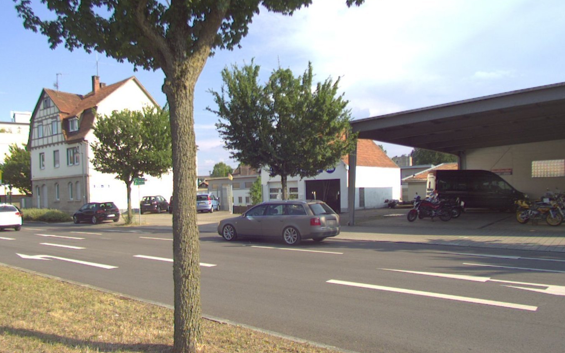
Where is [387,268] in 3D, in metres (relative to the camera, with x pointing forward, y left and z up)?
(8.79, -2.15, -1.86)

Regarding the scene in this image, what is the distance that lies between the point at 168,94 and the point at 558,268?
8879 mm

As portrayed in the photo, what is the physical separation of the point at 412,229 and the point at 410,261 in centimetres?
861

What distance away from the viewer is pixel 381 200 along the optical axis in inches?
1439

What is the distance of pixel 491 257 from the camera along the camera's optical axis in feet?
34.0

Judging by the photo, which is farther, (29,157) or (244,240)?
(29,157)

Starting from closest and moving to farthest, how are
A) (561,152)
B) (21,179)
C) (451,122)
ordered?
1. (451,122)
2. (561,152)
3. (21,179)

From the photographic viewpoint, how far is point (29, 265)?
30.7ft

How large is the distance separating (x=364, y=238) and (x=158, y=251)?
7444mm

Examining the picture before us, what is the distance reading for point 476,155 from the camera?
35.9 m

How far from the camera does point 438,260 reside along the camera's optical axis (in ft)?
32.9

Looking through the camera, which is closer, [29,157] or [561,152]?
[561,152]

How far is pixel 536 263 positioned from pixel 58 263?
36.2 feet

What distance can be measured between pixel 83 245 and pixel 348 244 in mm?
9382

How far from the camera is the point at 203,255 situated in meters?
11.1

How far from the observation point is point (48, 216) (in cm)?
3064

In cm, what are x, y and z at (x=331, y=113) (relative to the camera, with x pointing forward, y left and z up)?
(1736, -196, 249)

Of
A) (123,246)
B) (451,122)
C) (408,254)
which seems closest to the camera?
(408,254)

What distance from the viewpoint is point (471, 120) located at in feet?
68.8

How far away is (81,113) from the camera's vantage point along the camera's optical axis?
115 feet

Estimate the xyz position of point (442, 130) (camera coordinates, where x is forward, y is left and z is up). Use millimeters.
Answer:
(21685, -7902, 2219)

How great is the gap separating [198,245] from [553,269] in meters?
9.68

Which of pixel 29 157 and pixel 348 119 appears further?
pixel 29 157
